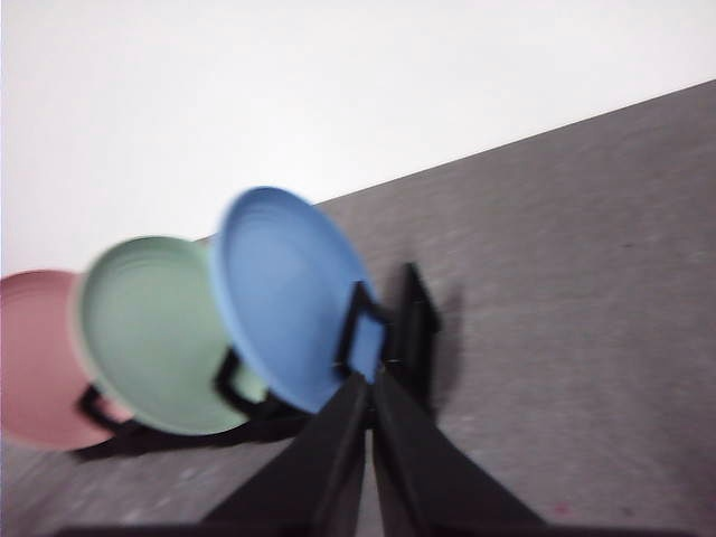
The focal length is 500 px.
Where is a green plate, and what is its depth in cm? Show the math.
Position in the image: (152, 340)
Endpoints: (128, 242), (174, 432)
Span in the image = √((174 - 128)² + (432 - 242)²) = 195 px
True span ≈ 17.9 cm
Distance = focal length × true span / span in the image = 500 × 17.9 / 195 = 45.9 cm
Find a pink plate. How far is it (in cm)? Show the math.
Position in the image: (43, 375)
Endpoints: (20, 272), (60, 449)
Span in the image = √((60 - 20)² + (449 - 272)²) = 181 px
True span ≈ 18.9 cm
Distance = focal length × true span / span in the image = 500 × 18.9 / 181 = 52.2 cm
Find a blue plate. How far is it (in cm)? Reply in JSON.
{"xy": [286, 269], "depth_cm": 44.0}
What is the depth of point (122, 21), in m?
0.70
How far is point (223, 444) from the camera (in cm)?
47.5
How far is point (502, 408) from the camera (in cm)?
38.6
